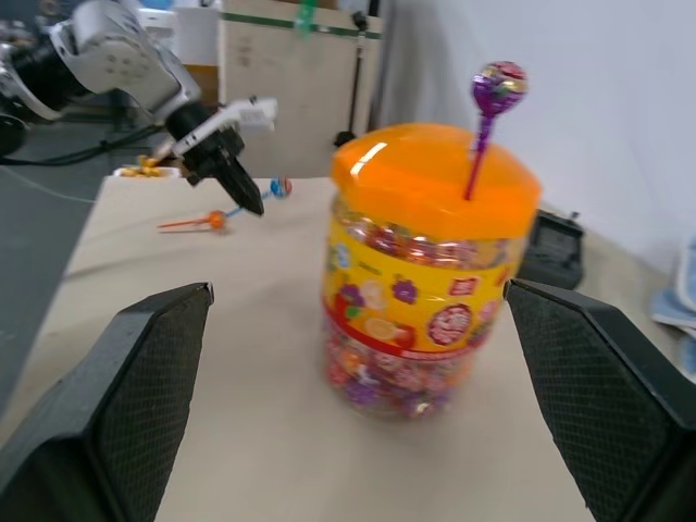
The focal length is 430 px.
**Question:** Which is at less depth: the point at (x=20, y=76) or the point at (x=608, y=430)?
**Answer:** the point at (x=608, y=430)

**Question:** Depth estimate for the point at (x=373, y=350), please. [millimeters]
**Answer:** approx. 324 millimetres

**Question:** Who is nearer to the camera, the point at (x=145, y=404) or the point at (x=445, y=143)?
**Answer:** the point at (x=145, y=404)

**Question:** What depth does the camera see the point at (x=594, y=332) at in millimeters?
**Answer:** approx. 70 millimetres

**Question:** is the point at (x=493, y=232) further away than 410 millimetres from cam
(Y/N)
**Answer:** N

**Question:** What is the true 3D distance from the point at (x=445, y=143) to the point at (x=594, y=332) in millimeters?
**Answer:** approx. 245 millimetres

